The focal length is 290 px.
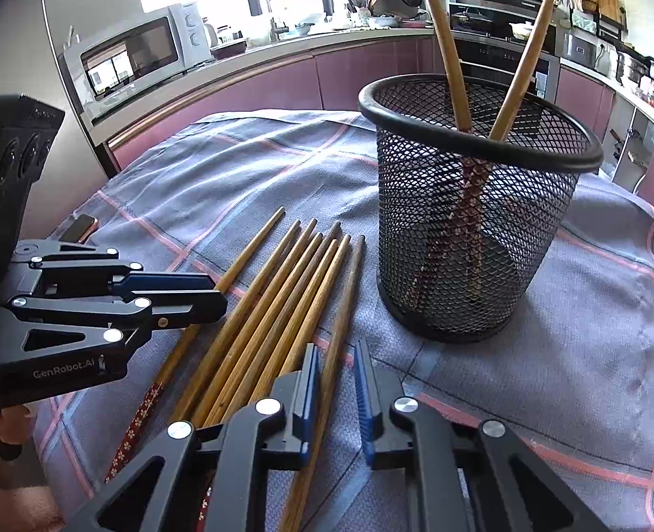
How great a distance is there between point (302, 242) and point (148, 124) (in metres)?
0.588

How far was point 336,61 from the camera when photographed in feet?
2.993

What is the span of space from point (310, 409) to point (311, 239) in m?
0.119

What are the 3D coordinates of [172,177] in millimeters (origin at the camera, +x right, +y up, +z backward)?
(-174, 102, -281)

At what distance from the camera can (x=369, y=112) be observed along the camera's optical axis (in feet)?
0.251

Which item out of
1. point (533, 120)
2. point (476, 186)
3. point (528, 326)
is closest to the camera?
point (476, 186)

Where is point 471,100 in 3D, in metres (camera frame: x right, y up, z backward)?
(0.067, 0.079, -0.107)

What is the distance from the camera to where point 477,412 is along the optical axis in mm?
98

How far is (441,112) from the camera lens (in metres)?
0.116

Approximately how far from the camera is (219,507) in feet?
0.133

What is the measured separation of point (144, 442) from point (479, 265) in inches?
6.86

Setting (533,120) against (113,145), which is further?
(113,145)

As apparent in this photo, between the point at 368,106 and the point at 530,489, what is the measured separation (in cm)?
11.5

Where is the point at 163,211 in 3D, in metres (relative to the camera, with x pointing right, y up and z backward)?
(-0.153, 0.052, -0.235)

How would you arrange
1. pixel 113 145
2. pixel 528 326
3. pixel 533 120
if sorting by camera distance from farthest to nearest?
pixel 113 145 > pixel 528 326 > pixel 533 120

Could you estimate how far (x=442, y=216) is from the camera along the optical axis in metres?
0.082

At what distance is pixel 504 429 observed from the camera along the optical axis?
0.059m

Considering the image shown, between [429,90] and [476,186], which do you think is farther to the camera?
[429,90]

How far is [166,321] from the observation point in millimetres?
120

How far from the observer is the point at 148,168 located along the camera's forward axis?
31.9 centimetres

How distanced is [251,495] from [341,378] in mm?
79

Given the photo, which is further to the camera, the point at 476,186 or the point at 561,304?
the point at 561,304

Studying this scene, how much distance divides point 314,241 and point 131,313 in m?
0.113
